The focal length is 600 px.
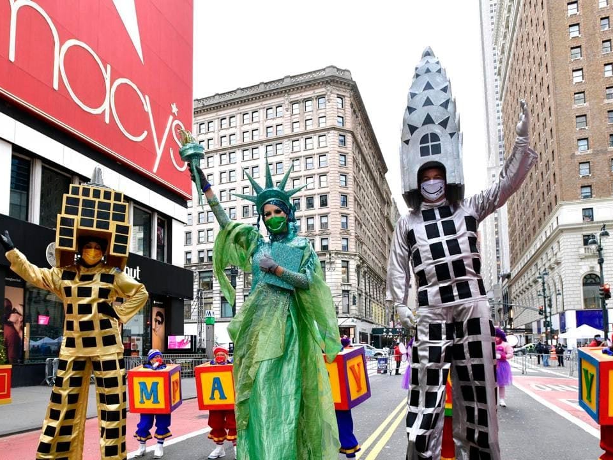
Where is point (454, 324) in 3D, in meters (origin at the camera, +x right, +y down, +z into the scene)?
(1.22, 0.78, 4.88)

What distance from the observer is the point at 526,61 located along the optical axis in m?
70.6

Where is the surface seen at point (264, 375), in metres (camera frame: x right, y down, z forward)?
(-0.35, 1.22, 5.01)

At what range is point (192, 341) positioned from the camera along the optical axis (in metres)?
35.0

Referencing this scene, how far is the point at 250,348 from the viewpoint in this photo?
5.18 m

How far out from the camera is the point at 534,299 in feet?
229

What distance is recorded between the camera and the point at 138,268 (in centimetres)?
2819

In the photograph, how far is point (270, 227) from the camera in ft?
18.2

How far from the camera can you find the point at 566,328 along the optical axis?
2023 inches

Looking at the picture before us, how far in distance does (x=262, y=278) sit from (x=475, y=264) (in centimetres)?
187

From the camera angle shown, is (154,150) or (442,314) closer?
(442,314)

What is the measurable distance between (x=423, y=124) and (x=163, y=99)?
87.3 ft

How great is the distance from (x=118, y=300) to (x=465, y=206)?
20.5 metres

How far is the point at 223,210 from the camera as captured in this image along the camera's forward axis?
571cm

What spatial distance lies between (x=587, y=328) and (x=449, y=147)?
3083 centimetres

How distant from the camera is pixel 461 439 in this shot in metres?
4.89

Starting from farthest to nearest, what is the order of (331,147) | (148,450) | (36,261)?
1. (331,147)
2. (36,261)
3. (148,450)

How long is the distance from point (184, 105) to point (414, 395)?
29639 millimetres

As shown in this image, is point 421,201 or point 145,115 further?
point 145,115

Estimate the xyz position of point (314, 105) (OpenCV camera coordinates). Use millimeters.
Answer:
(970, -14955, 71381)

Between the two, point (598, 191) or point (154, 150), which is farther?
point (598, 191)

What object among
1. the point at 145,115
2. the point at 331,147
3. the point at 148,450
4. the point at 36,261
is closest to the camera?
the point at 148,450

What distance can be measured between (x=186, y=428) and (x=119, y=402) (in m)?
5.76
